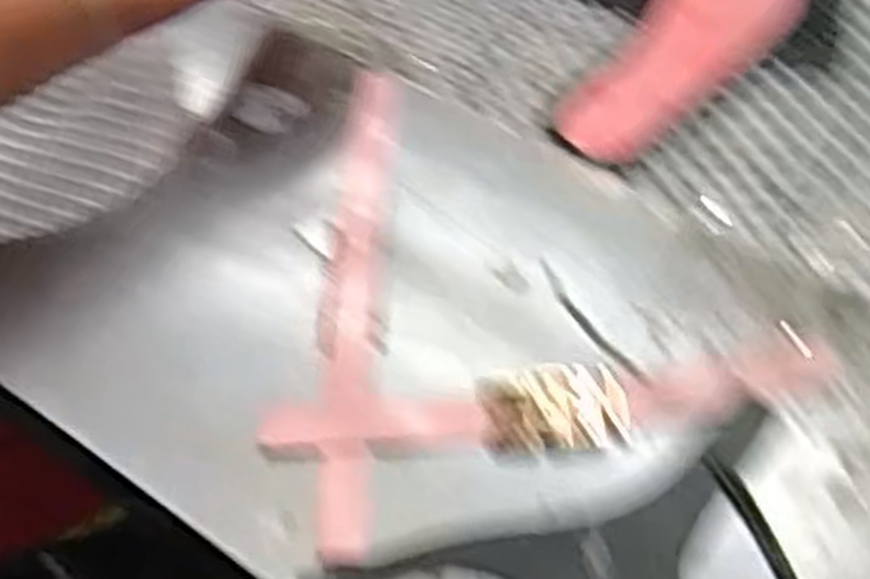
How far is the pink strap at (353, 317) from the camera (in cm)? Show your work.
Endpoints: (363, 78), (338, 562)
Actual span ≈ 23.4 cm
Span in the image = √((363 - 338)² + (562 - 78)²) = 485 px
Focal length ≈ 1030 px
Depth = focal length · actual span / span in the image = 1030 · 23.4 / 485 = 49.7 cm
